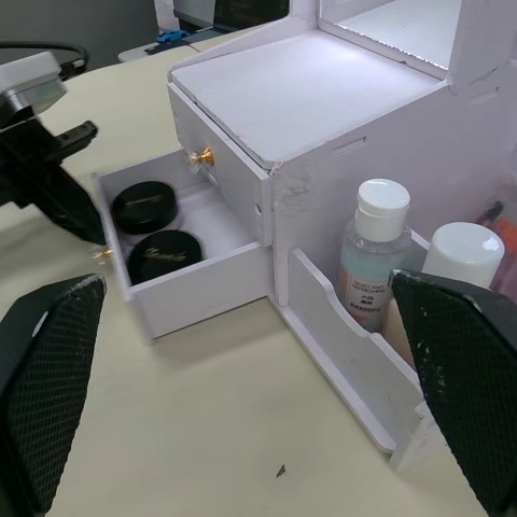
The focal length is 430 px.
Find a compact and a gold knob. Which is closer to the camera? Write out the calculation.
Compact: at (147, 209), depth ≈ 32.7 cm
Gold knob: at (204, 156), depth ≈ 27.8 cm
Comparison: 27.8 < 32.7
Closer: gold knob
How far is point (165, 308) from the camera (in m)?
0.273
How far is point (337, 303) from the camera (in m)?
0.218
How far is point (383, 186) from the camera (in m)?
0.195
